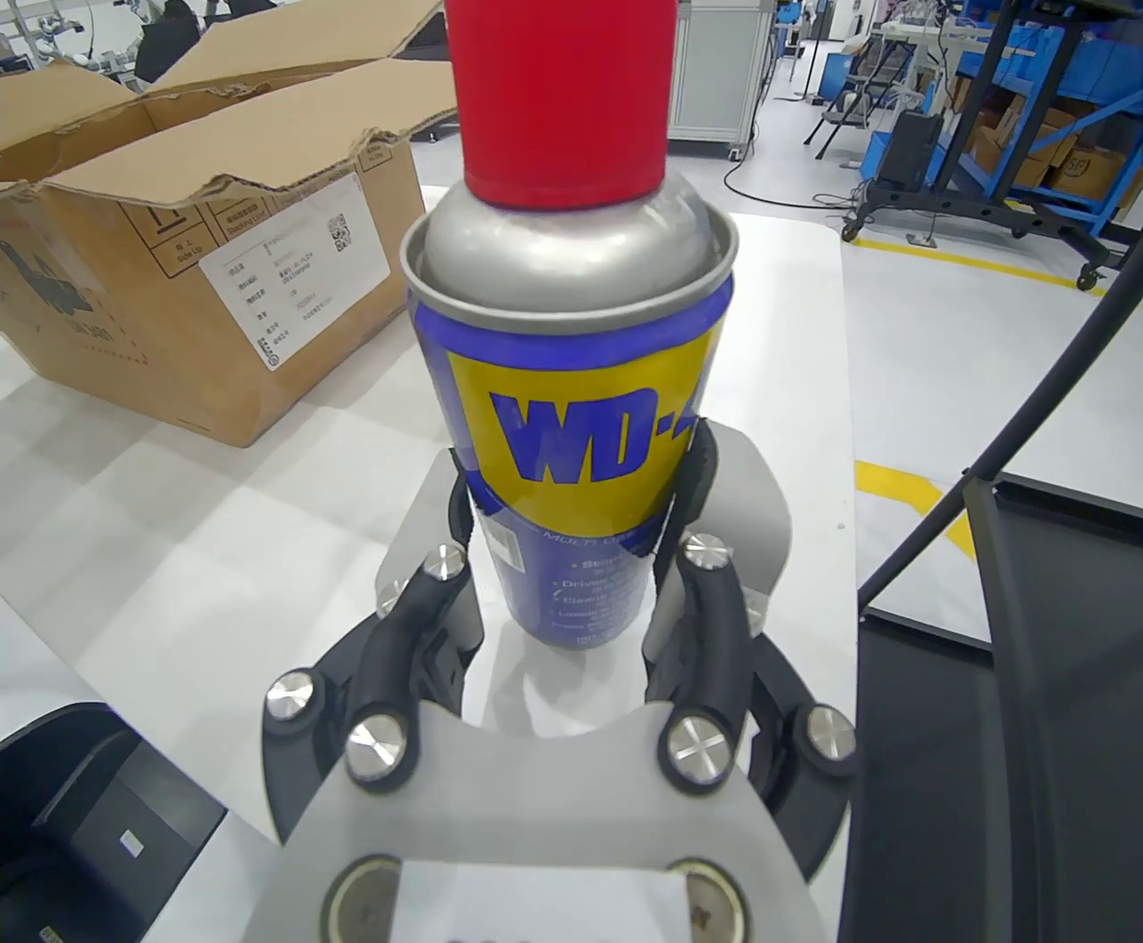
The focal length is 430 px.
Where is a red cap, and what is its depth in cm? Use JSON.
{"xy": [561, 87], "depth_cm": 5.4}
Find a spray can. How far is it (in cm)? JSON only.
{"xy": [569, 279], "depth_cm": 6.3}
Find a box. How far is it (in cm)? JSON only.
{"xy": [188, 273], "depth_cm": 20.9}
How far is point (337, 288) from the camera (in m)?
0.295
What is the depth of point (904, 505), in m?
0.941
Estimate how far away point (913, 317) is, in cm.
143.7
